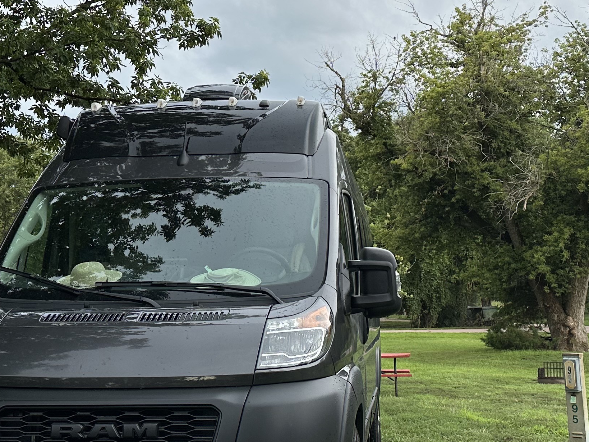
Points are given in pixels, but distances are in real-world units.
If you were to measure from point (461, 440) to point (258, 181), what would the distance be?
5.76m

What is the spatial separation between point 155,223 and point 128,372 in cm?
121

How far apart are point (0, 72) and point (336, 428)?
5.70m

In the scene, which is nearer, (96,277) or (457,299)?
(96,277)

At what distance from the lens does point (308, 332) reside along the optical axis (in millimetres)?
4344

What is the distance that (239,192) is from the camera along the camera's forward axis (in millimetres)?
5219

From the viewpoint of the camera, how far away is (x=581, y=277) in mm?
27629

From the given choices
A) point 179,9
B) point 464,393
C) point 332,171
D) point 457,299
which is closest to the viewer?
point 332,171

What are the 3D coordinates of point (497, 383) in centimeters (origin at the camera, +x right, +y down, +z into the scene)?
(398, 316, 1800)

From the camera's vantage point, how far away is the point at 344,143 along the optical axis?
93.3 ft

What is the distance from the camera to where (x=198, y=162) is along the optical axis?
17.9ft

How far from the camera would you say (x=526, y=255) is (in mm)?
26233

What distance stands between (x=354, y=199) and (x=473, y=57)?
2106 cm

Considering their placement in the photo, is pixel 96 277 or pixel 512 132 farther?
pixel 512 132

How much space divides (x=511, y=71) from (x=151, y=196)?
23.3 m

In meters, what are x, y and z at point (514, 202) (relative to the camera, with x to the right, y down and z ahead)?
(6.20, -0.57, 25.47)

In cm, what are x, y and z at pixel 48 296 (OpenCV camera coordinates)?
(-129, 39, 471)

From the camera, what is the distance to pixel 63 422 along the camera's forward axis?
13.4 ft

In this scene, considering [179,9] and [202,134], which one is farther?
[179,9]

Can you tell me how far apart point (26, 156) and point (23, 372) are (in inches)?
267

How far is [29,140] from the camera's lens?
1009 centimetres

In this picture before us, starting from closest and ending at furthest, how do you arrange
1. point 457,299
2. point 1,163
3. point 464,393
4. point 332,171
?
point 332,171
point 464,393
point 1,163
point 457,299

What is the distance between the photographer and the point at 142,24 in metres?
10.3
